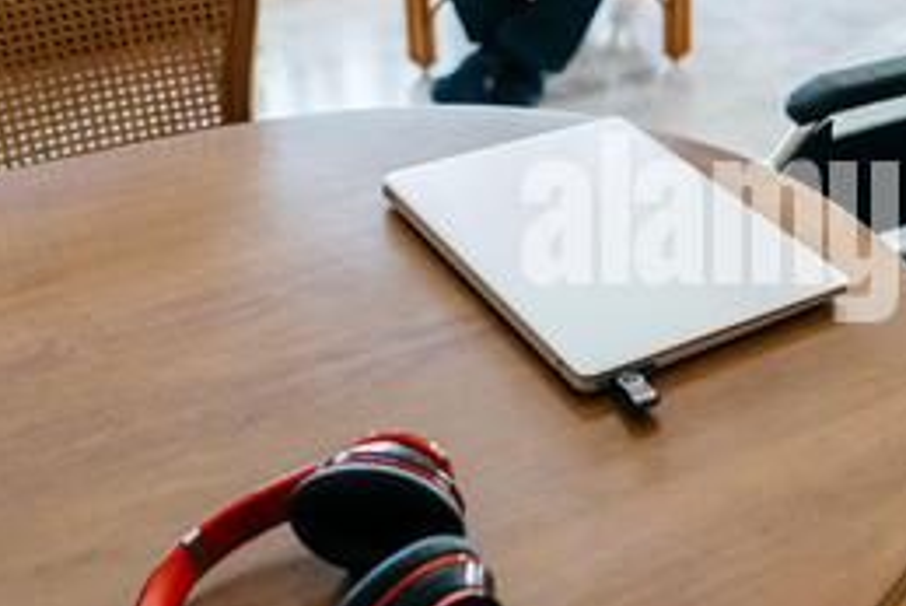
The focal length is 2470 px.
Prompt: The silver laptop at pixel (x=610, y=250), length end to end? I need it in m. No need to be exact.
Response: 0.3

Prompt: Give the depth of the silver laptop at pixel (x=610, y=250) relative to the camera. I need it in m. No need to be exact.
Response: 1.8

